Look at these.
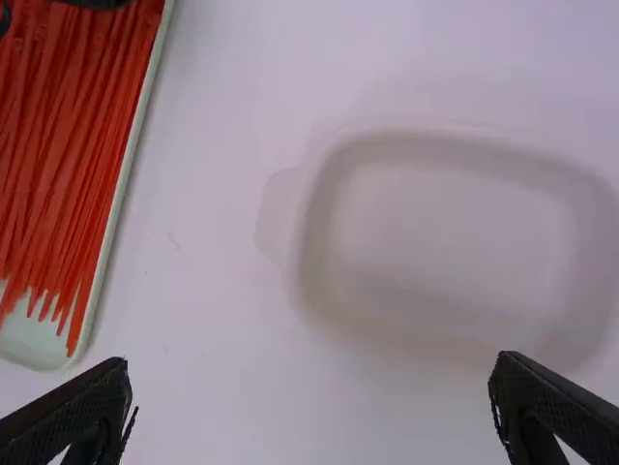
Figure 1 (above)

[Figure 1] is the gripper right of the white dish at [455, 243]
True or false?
false

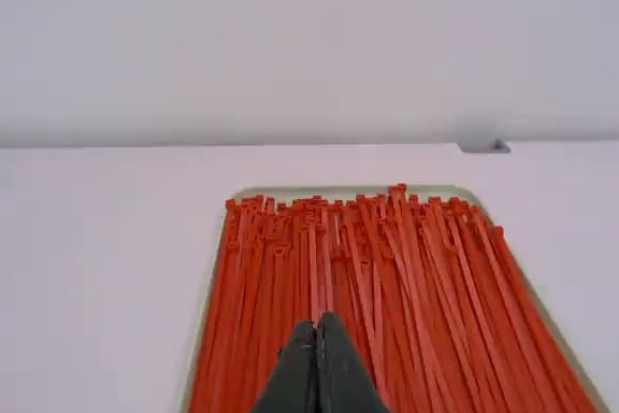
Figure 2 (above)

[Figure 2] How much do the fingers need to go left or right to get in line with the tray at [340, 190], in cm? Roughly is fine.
3 right

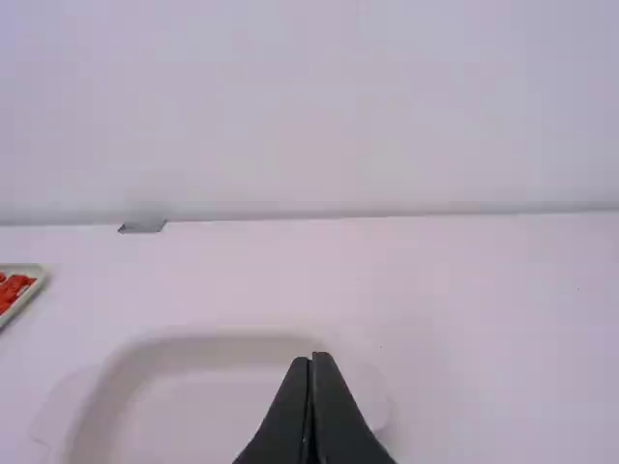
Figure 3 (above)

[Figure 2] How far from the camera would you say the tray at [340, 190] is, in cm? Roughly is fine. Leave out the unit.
46

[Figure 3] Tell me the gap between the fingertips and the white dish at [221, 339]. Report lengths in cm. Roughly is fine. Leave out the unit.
25

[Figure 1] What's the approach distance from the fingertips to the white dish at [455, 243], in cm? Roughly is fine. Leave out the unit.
16

